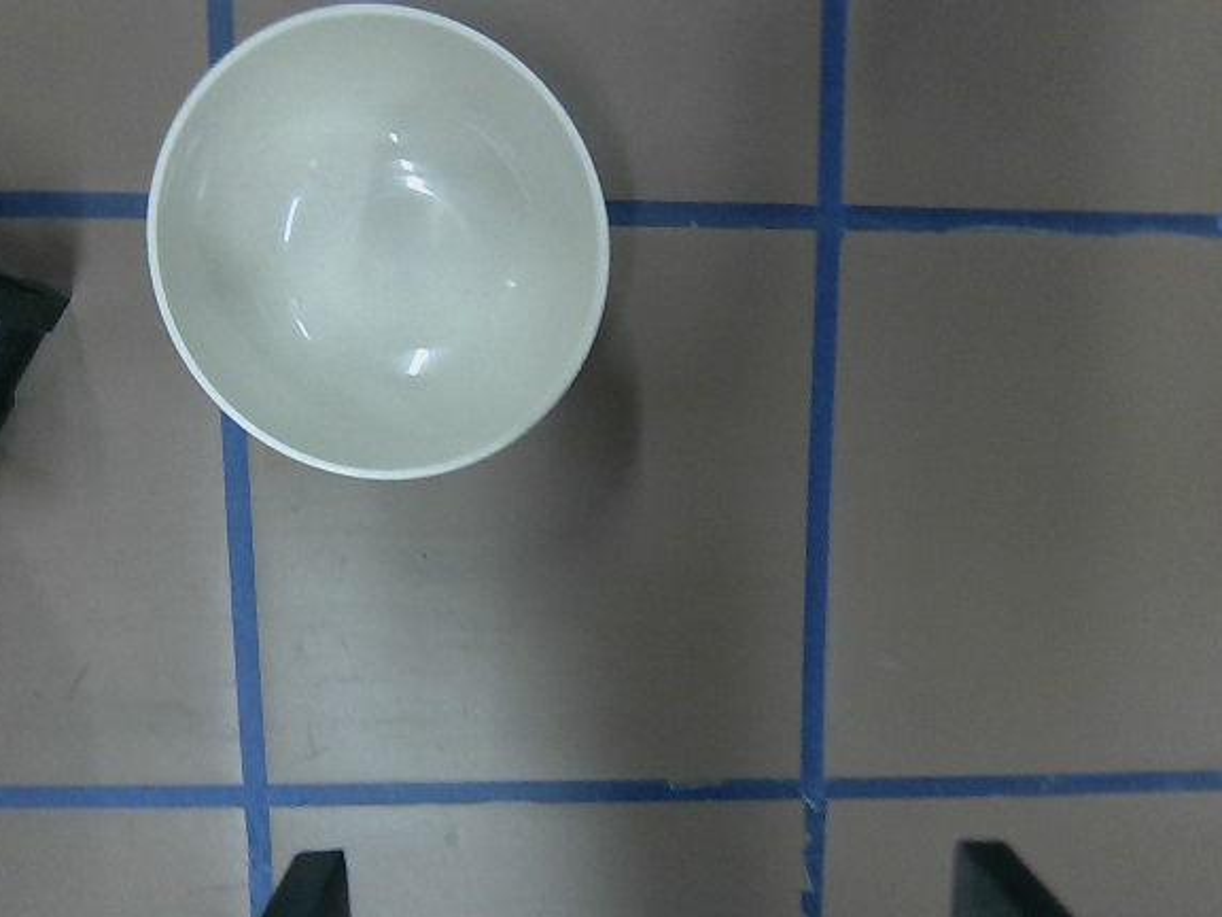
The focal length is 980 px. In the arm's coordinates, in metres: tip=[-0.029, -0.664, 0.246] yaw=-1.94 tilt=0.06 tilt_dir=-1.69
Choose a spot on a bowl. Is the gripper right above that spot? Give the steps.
Bowl: at (380, 232)
Where the gripper would land: (567, 590)
Gap right in the image ≈ -0.071 m
Gap up in the image ≈ 0.146 m
Image right, in the arm's axes = (cos(yaw), sin(yaw)) = (cos(-1.94), sin(-1.94)) = (-0.361, -0.933)
Image up, in the arm's axes = (-sin(yaw), cos(yaw)) = (0.933, -0.361)
Move = gap right · image right + gap up · image up = -0.071 · (-0.361, -0.933) + 0.146 · (0.933, -0.361) = (0.162, 0.014) m
Target = tip + move = (-0.029, -0.664) + (0.162, 0.014) = (0.133, -0.650) m
Length of the move = √(0.162² + 0.014²) = 0.163 m
Lined up (within 0.02 m)? 0.163 ≥ 0.02, so no
